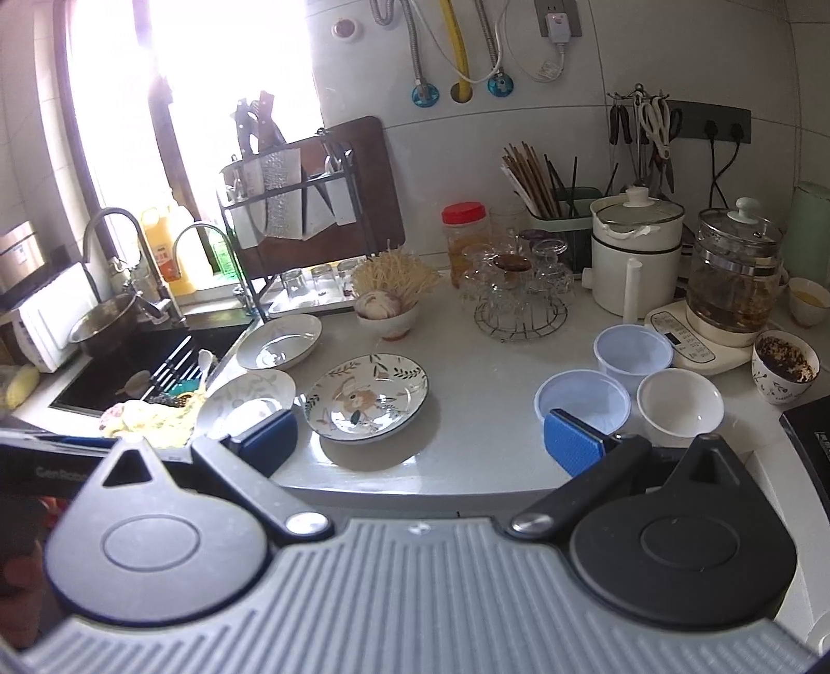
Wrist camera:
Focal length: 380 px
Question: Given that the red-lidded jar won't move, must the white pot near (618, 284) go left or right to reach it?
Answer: left

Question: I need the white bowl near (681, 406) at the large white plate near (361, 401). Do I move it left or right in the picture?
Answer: left

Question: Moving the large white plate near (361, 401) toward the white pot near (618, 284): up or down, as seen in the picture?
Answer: up

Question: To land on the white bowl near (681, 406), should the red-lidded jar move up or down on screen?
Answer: down

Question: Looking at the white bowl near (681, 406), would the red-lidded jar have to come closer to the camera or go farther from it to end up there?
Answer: closer

